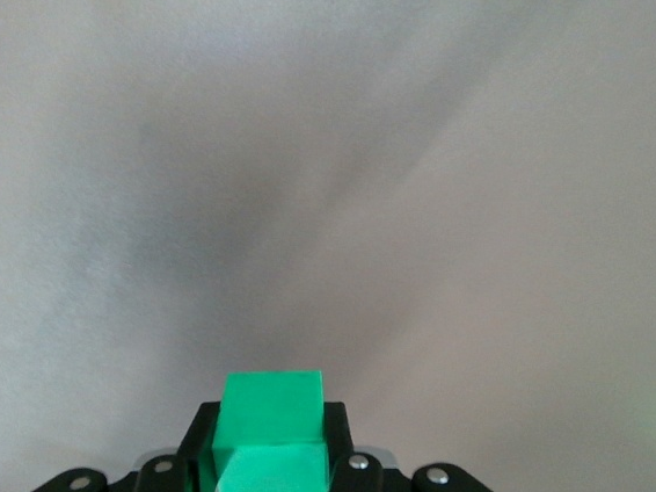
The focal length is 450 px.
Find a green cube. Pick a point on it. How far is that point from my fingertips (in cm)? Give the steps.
Where the fingertips would meet: at (272, 425), depth ≈ 16.4 cm
Green cube: at (271, 446), depth ≈ 13.4 cm
Forward = object depth − fingertip depth = 13.4 − 16.4 = -3.0 cm
Right of the fingertips ≈ 0.2 cm
Down from the fingertips ≈ -0.5 cm
Total distance = √(forward² + right² + down²) = √((-3.0)² + 0.2² + (-0.5)²) = 3.0 cm
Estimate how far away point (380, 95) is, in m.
0.226
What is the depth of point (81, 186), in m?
0.233
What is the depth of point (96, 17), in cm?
19.7
